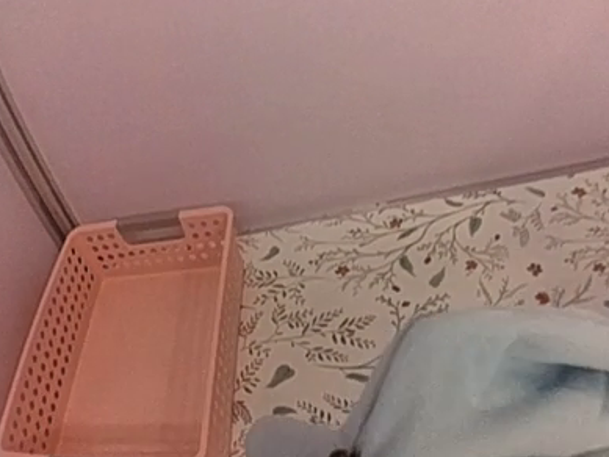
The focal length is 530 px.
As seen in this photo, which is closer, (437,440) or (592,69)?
(437,440)

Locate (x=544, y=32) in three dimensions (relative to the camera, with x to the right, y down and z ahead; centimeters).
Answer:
(26.3, -21.8, 52.2)

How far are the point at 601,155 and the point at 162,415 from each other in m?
0.64

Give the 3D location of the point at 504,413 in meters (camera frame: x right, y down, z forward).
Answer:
(0.037, 0.035, 0.092)

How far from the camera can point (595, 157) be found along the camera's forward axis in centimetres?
64.7

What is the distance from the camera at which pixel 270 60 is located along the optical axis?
20.92 inches

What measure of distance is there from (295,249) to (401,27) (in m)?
0.28

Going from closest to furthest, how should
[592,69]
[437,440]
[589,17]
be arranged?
[437,440], [589,17], [592,69]

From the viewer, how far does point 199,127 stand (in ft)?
1.90

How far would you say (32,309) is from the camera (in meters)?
0.56

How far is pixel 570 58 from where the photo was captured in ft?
1.79

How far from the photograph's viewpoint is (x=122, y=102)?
54.9cm

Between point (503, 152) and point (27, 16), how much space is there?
1.882 ft

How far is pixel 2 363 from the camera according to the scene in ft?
1.56

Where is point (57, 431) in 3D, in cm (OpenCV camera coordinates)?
(-25.9, 21.0, 49.0)

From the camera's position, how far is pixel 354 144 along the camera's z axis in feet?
2.00

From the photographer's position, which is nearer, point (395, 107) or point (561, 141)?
point (395, 107)

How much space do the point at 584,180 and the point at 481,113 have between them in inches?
6.82

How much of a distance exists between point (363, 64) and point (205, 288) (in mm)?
304

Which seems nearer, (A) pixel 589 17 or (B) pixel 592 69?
(A) pixel 589 17

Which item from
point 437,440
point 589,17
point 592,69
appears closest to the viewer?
point 437,440

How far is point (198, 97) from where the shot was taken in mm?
553

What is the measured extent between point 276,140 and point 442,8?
233 mm
